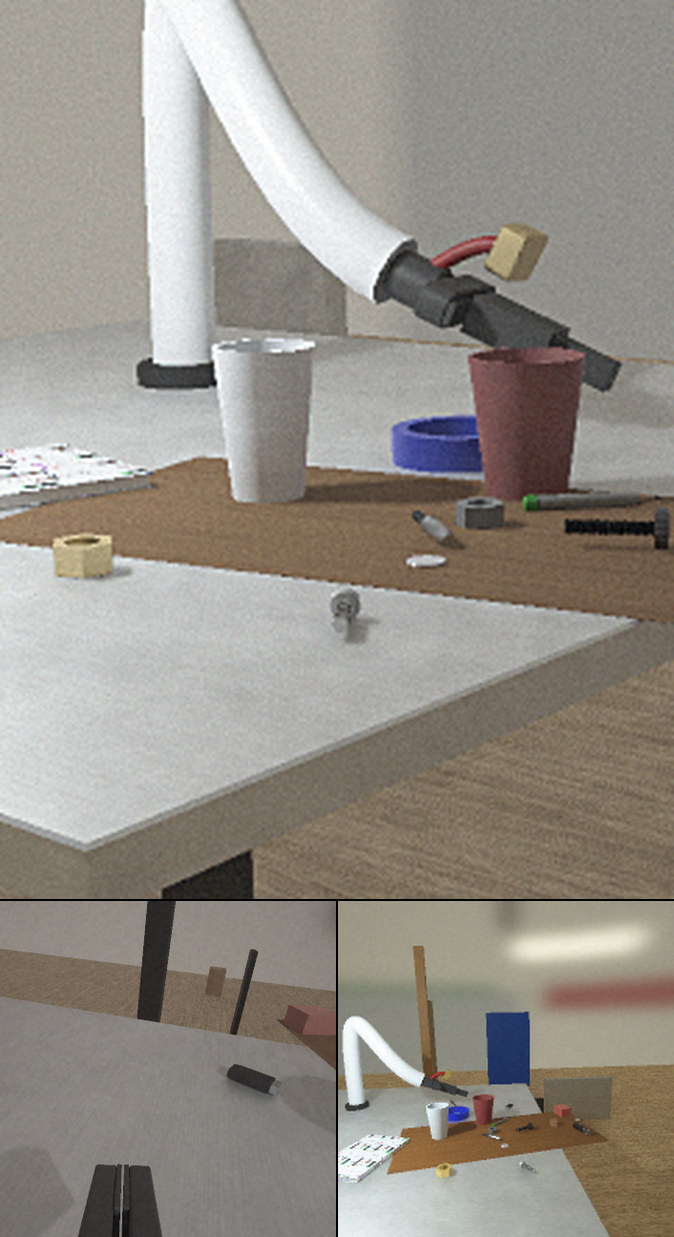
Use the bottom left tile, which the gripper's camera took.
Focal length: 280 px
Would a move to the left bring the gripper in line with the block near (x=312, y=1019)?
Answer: Nope.
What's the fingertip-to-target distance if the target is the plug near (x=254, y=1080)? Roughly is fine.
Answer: Around 18 centimetres, I'd say.
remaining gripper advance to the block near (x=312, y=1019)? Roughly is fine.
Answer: Close to 28 centimetres.
